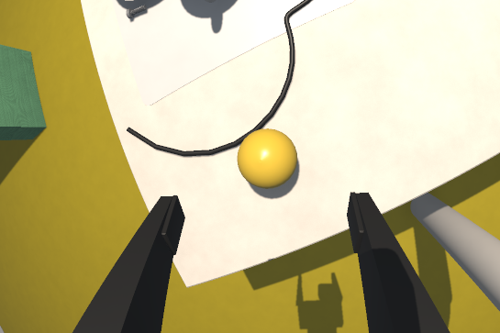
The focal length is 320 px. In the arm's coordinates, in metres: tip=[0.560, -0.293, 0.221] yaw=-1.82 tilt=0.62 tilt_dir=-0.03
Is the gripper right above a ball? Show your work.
Ball: pixel (267, 159)
Where the gripper would land, going straight down: (311, 157)
Offset right in the picture ~ -0.039 m
Offset up in the picture ~ 0.004 m
Picture right, in the arm's axes = (cos(yaw), sin(yaw)) = (cos(-1.82), sin(-1.82)) = (-0.247, -0.969)
Picture up, in the arm's axes = (-sin(yaw), cos(yaw)) = (0.969, -0.247)
Move = offset right * picture right + offset up * picture up = -0.039 * (-0.247, -0.969) + 0.004 * (0.969, -0.247) = (0.014, 0.037) m
New position = tip + move = (0.560, -0.293) + (0.014, 0.037) = (0.574, -0.256) m
Length of the move = sqrt(0.014**2 + 0.037**2) = 0.040 m
Lined up (within 0.02 m)? 0.040 >= 0.02, so no
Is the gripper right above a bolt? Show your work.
Bolt: pixel (135, 11)
Where the gripper would land, going straight down: (311, 157)
Offset right in the picture ~ -0.243 m
Offset up in the picture ~ 0.213 m
Picture right, in the arm's axes = (cos(yaw), sin(yaw)) = (cos(-1.82), sin(-1.82)) = (-0.247, -0.969)
Picture up, in the arm's axes = (-sin(yaw), cos(yaw)) = (0.969, -0.247)
Move = offset right * picture right + offset up * picture up = -0.243 * (-0.247, -0.969) + 0.213 * (0.969, -0.247) = (0.266, 0.183) m
New position = tip + move = (0.560, -0.293) + (0.266, 0.183) = (0.826, -0.110) m
Length of the move = sqrt(0.266**2 + 0.183**2) = 0.323 m
Lined up (within 0.02 m)? 0.323 >= 0.02, so no
